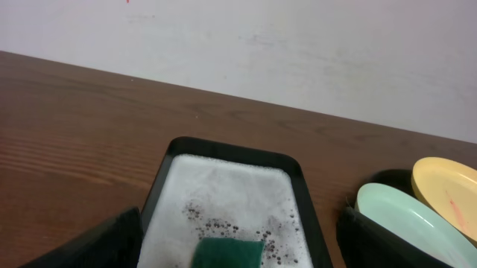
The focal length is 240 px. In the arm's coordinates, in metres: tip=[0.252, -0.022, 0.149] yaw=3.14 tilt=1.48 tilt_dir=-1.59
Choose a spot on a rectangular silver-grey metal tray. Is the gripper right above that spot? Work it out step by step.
Rectangular silver-grey metal tray: at (223, 147)
Spot straight below the gripper: below the image
Offset right in the image ≈ 0.005 m
Offset up in the image ≈ 0.222 m
Image right, in the arm's axes = (cos(yaw), sin(yaw)) = (cos(3.14), sin(3.14)) = (-1.000, 0.002)
Image up, in the arm's axes = (-sin(yaw), cos(yaw)) = (-0.002, -1.000)
Move = offset right · image right + offset up · image up = 0.005 · (-1.000, 0.002) + 0.222 · (-0.002, -1.000) = (-0.005, -0.222) m
Goal = tip + move = (0.252, -0.022) + (-0.005, -0.222) = (0.247, -0.244) m
Length of the move = √((-0.005)² + (-0.222)²) = 0.222 m
Lined up (within 0.02 m)? 0.222 ≥ 0.02, so no
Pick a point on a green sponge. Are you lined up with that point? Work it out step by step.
Green sponge: at (229, 251)
Spot straight below the gripper: below the image
Offset right in the image ≈ 0.022 m
Offset up in the image ≈ 0.072 m
Image right, in the arm's axes = (cos(yaw), sin(yaw)) = (cos(3.14), sin(3.14)) = (-1.000, 0.002)
Image up, in the arm's axes = (-sin(yaw), cos(yaw)) = (-0.002, -1.000)
Move = offset right · image right + offset up · image up = 0.022 · (-1.000, 0.002) + 0.072 · (-0.002, -1.000) = (-0.022, -0.072) m
Goal = tip + move = (0.252, -0.022) + (-0.022, -0.072) = (0.230, -0.094) m
Length of the move = √((-0.022)² + (-0.072)²) = 0.075 m
Lined up (within 0.02 m)? 0.075 ≥ 0.02, so no
